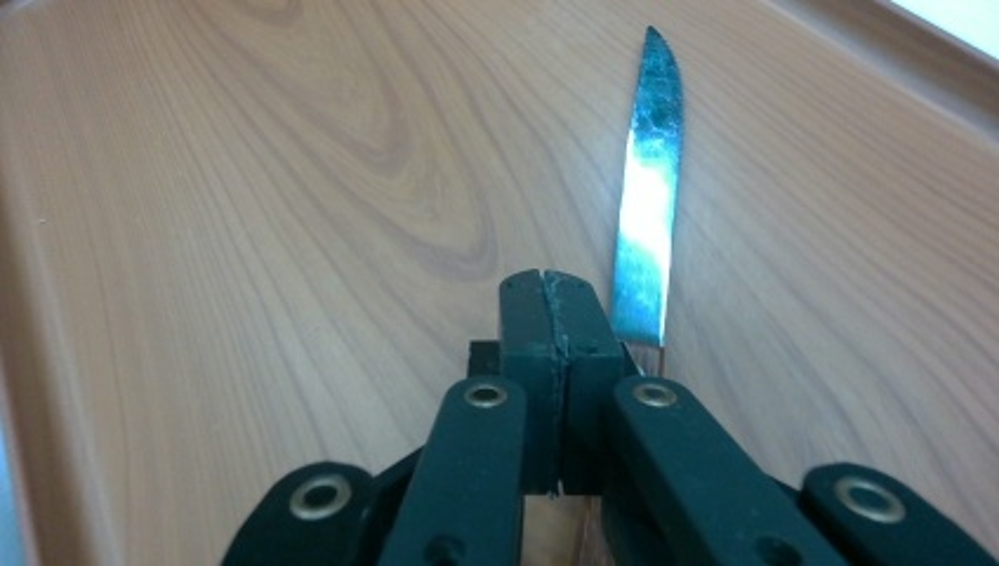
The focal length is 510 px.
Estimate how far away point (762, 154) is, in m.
0.146
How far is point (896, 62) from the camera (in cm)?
15.1
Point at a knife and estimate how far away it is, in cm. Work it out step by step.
Location: (644, 255)
Opposite edges: (622, 196), (674, 200)
Apparent size = √((674 - 622)² + (200 - 196)²) = 52 px
Actual size ≈ 1.4 cm
Depth = focal length · actual size / apparent size = 510 · 1.4 / 52 = 13.7 cm
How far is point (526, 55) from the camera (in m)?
0.174
